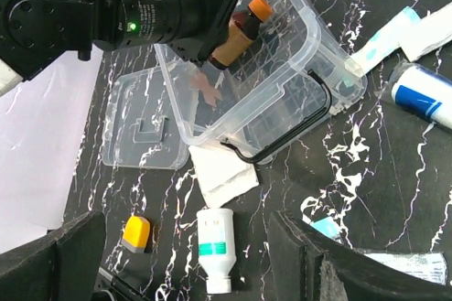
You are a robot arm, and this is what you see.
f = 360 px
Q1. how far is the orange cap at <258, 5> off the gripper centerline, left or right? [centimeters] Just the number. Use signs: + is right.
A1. 7.9

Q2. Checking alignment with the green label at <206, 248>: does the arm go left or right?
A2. right

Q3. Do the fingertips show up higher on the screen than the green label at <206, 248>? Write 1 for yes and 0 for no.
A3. 1

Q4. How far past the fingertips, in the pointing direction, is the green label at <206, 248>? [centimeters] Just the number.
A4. 12.4

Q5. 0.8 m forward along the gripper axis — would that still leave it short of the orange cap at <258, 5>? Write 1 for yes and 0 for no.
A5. 0

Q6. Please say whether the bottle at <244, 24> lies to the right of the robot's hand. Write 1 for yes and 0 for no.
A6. 1

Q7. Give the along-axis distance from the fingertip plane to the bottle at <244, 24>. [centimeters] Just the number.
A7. 35.3

